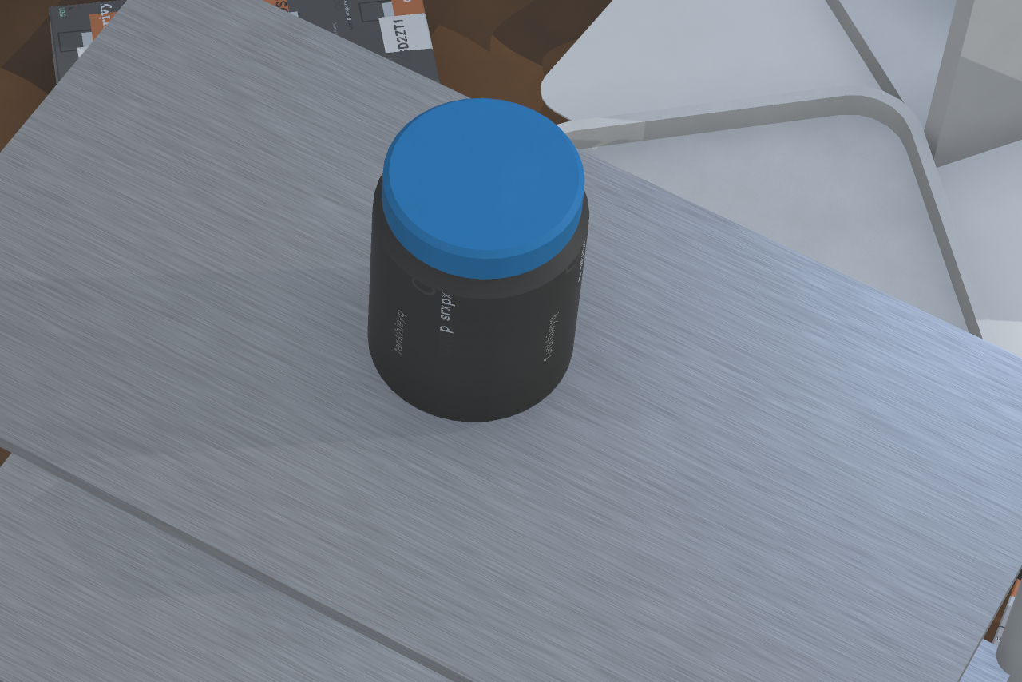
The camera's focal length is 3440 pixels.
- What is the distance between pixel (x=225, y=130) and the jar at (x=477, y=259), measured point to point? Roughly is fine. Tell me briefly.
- Roughly 0.2 metres in a straight line.
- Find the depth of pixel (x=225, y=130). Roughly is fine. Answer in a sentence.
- It's 1.2 metres away.
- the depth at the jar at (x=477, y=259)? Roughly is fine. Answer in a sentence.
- I'd estimate 1.1 metres.
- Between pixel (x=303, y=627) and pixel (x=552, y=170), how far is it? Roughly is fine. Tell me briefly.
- About 0.3 metres.
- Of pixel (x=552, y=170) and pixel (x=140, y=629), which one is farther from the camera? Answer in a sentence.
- That's pixel (x=140, y=629).
